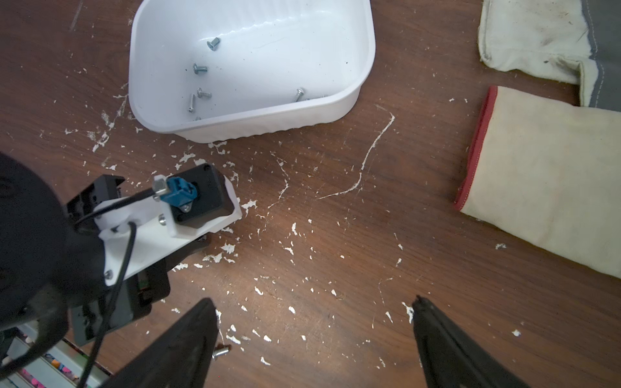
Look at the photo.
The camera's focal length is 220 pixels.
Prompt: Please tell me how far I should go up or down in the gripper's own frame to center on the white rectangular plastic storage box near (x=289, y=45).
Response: 4.6 inches up

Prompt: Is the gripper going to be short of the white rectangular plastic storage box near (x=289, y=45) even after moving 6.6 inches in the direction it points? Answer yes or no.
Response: Yes

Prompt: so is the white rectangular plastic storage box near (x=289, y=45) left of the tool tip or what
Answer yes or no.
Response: Yes

